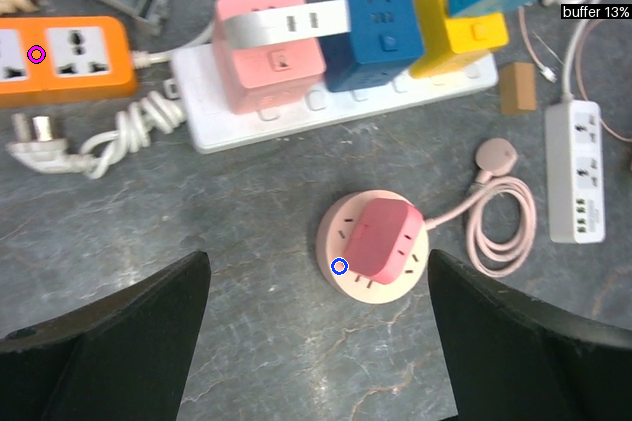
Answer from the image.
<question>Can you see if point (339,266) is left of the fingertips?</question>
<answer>no</answer>
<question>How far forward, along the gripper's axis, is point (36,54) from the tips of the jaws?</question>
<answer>6.4 inches</answer>
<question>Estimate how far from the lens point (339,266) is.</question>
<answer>12.6 inches</answer>
